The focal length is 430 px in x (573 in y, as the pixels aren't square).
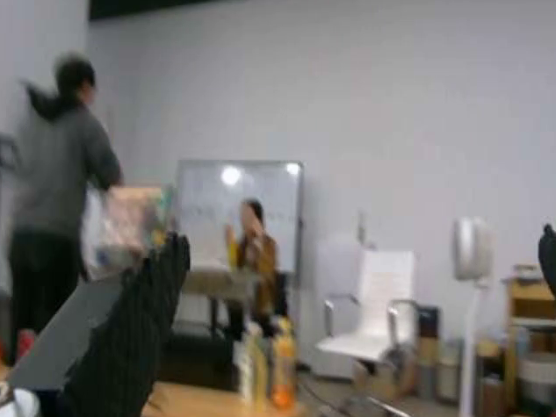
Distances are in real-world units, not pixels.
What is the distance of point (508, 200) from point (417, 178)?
0.818 meters

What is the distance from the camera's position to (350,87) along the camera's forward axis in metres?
4.332

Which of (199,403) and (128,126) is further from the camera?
(128,126)

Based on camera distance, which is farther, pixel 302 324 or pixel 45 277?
pixel 302 324

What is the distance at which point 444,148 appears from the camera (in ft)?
12.727

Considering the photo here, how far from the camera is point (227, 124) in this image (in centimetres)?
484.7

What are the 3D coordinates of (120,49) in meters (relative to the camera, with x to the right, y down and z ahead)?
(-1.843, -1.423, 5.519)

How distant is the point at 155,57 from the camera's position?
530.8 centimetres

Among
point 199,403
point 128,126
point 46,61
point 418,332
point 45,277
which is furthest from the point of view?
point 128,126

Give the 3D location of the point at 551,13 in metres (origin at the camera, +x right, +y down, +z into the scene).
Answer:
(2.463, -1.324, 3.654)

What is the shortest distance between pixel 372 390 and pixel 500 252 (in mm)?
1513

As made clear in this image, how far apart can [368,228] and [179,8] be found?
2981 millimetres

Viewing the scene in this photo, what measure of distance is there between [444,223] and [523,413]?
152.6 cm

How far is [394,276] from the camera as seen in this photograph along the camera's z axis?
2.853 meters

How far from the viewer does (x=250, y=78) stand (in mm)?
4800

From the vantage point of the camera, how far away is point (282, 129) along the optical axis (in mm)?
4589

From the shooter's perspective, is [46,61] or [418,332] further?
[46,61]

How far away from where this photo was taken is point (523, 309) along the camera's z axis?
2.880m

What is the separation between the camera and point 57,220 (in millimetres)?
2429

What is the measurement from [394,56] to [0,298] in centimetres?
375.9

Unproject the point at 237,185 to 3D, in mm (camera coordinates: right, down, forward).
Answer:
(-394, -181, 4607)

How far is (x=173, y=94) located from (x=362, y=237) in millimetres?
2547

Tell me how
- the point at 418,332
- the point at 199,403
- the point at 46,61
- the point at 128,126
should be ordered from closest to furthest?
the point at 199,403, the point at 418,332, the point at 46,61, the point at 128,126
